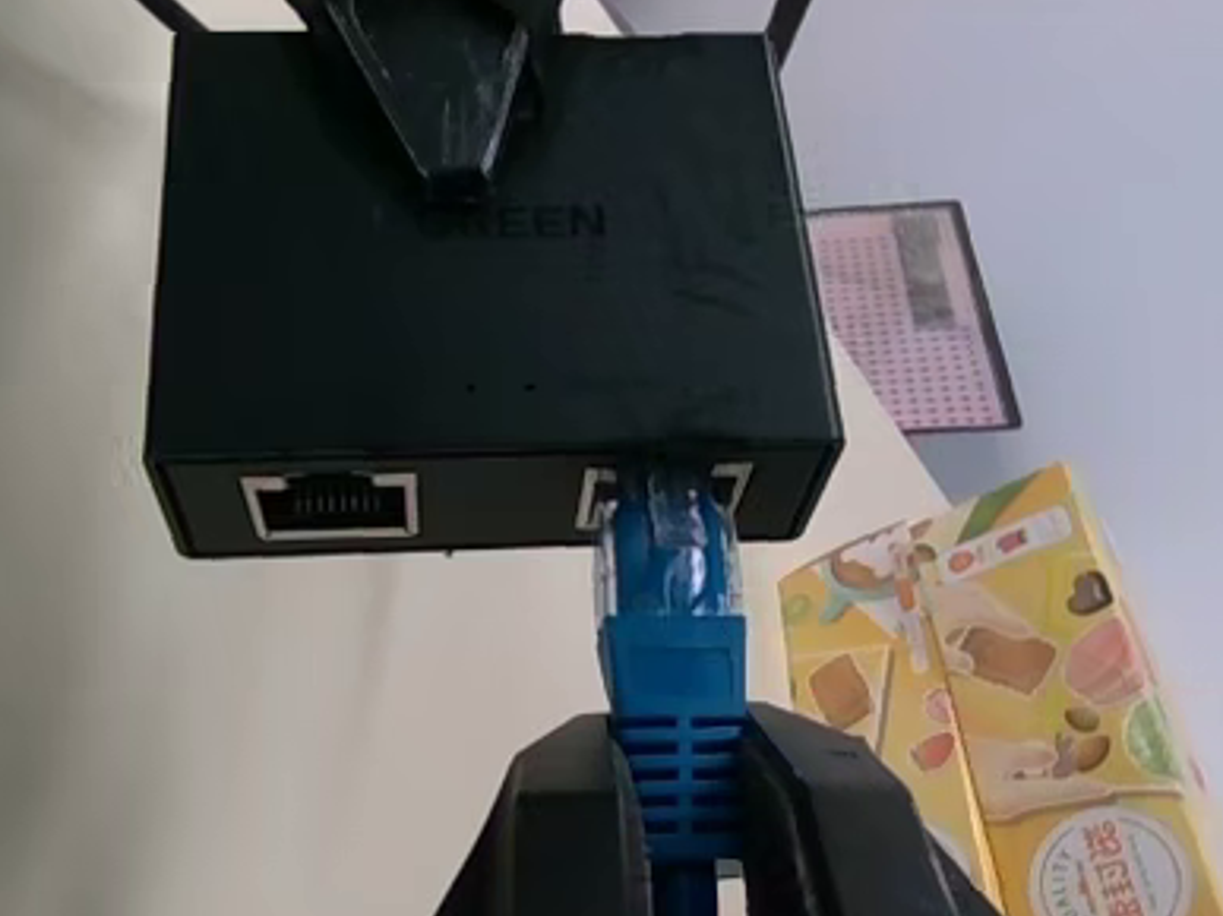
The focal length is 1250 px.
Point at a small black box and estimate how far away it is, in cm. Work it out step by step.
Pixel: (393, 371)
Edges: (159, 295), (813, 295)
Size in pixels = 813 - 159 = 654 px
True size ~ 5.9 cm
Distance from the camera = focal length * true size / size in pixels = 1250 * 5.9 / 654 = 11.3 cm
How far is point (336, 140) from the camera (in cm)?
11.4
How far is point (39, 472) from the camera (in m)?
0.217
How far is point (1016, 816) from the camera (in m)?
0.393
